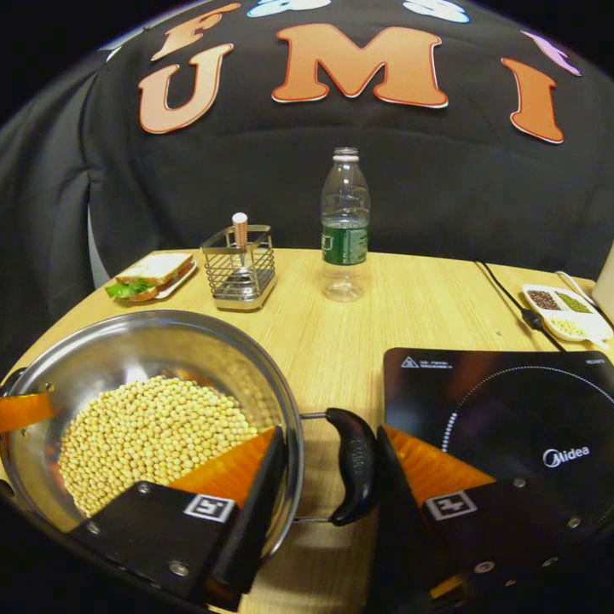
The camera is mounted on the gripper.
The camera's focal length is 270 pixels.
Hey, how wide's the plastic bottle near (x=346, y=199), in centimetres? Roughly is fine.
6 centimetres
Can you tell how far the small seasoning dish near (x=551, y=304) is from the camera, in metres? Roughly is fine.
0.35 metres
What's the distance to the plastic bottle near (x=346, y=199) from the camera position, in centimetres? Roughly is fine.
30 centimetres
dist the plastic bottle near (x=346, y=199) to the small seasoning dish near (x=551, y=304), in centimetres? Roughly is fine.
39 centimetres
